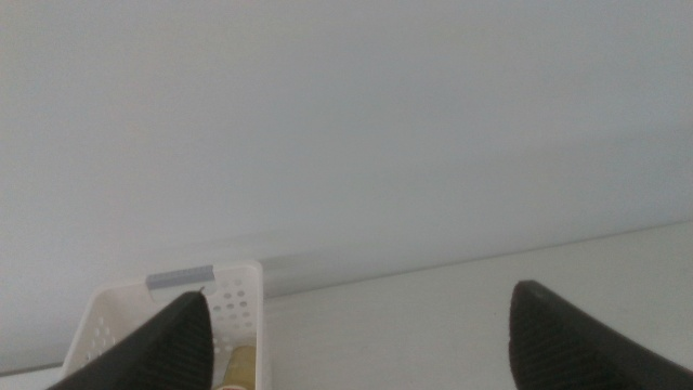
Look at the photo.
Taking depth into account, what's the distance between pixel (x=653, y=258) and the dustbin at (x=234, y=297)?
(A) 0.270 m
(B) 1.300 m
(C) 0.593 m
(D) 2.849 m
C
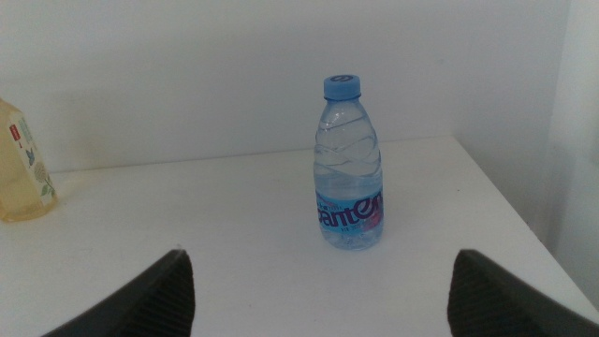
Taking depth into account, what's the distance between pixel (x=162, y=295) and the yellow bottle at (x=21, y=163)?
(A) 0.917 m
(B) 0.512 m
B
